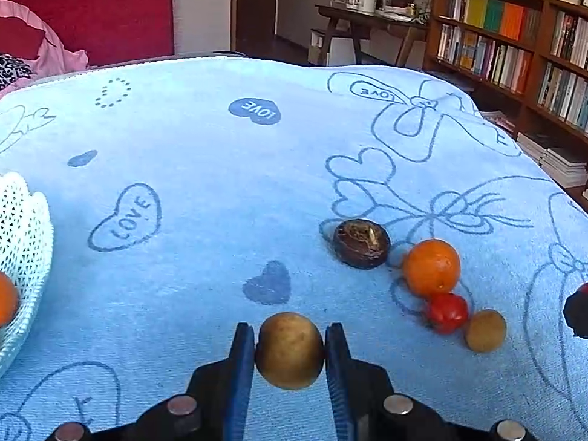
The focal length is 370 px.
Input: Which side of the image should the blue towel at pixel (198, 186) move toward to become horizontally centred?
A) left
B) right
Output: B
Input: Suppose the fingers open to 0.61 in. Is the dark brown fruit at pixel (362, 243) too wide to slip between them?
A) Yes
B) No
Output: A
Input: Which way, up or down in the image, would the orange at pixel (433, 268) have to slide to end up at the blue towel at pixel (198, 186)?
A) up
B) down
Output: A
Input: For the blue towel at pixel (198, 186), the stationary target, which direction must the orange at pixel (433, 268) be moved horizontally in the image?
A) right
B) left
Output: B
